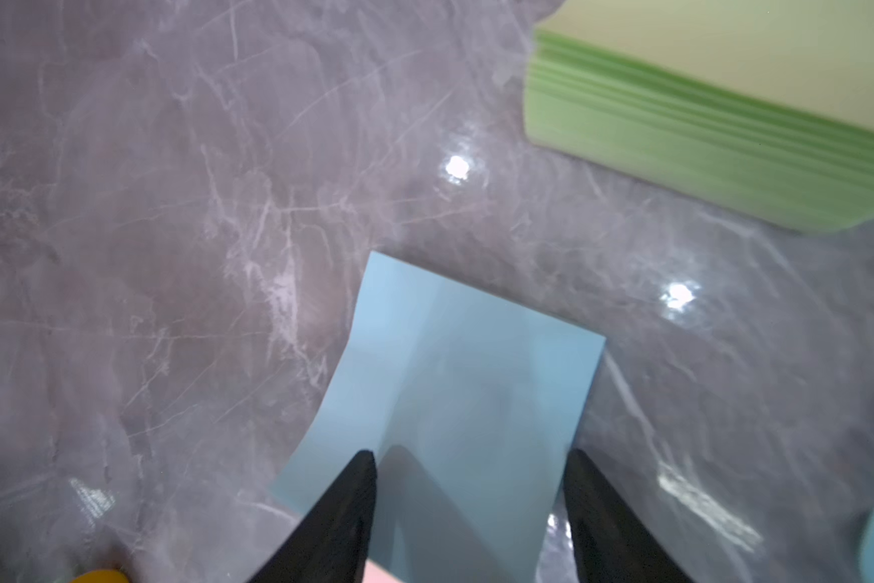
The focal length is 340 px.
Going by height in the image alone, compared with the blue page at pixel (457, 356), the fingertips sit lower.
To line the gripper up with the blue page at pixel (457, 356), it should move 1 cm left and 2 cm up.
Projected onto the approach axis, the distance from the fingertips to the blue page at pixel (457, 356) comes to 2 cm.
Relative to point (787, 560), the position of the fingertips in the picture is higher.
